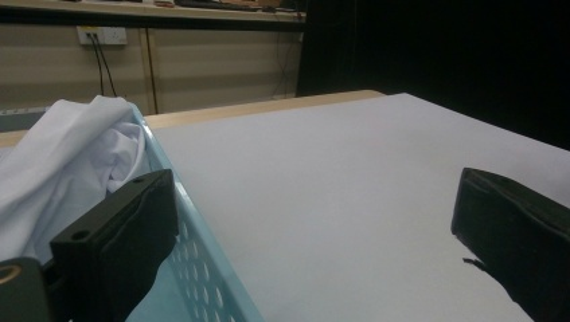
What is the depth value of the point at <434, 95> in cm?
About 101.4 cm.

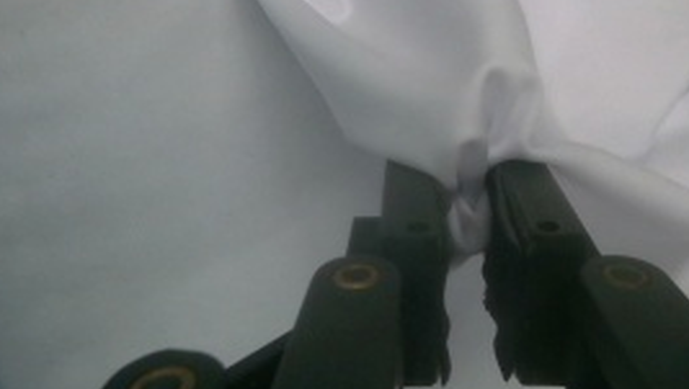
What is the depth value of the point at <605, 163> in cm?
About 10.3 cm.

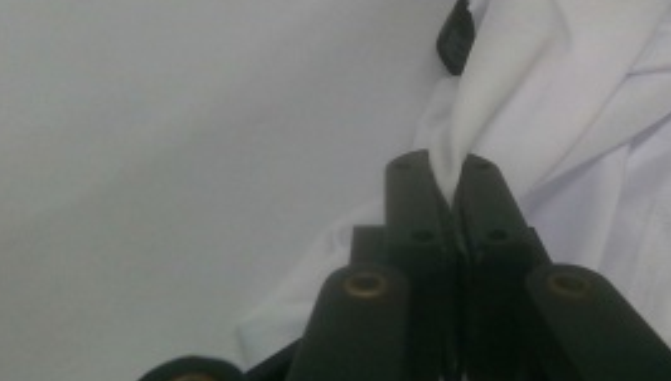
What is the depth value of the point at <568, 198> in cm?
About 14.1 cm.

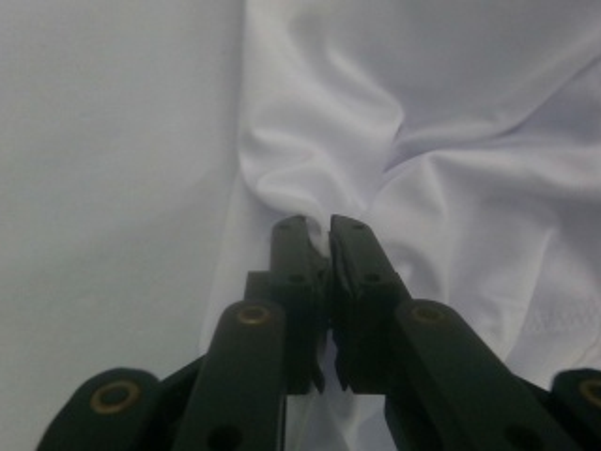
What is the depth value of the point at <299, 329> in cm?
About 7.8 cm.

